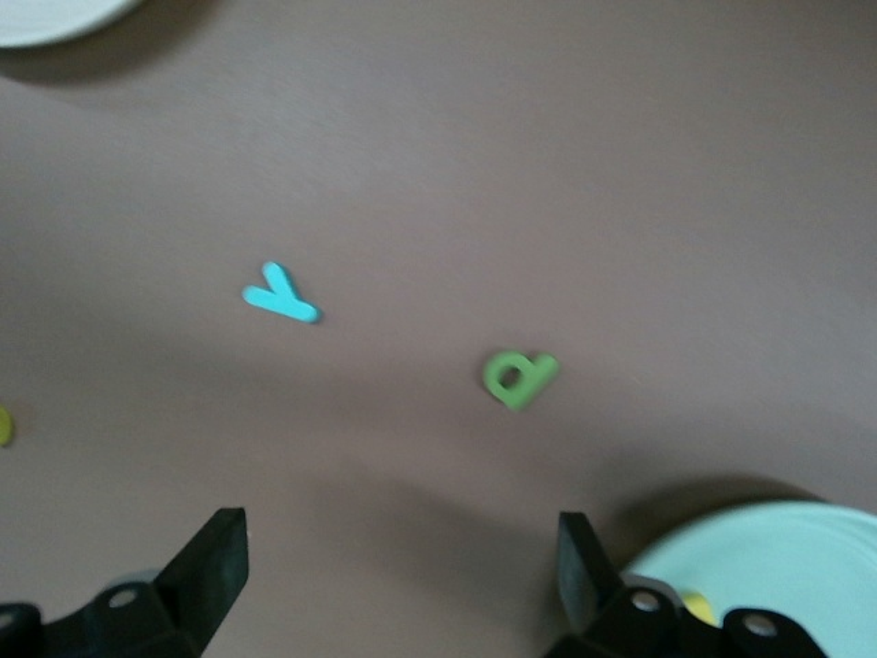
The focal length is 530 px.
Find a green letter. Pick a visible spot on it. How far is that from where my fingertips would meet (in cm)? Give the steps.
Where the fingertips would meet: pixel (407, 524), depth ≈ 16.4 cm
Green letter: pixel (518, 377), depth ≈ 25.8 cm
Ahead = object depth - fingertip depth = 25.8 - 16.4 = 9.4 cm
Right of the fingertips ≈ 4.8 cm
Down from the fingertips ≈ -3.7 cm
Straight-line distance = √(ahead² + right² + down²) = √(9.4² + 4.8² + (-3.7)²) = 11.2 cm
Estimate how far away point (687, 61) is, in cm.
24.1
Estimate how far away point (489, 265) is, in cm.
25.5
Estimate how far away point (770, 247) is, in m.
0.250
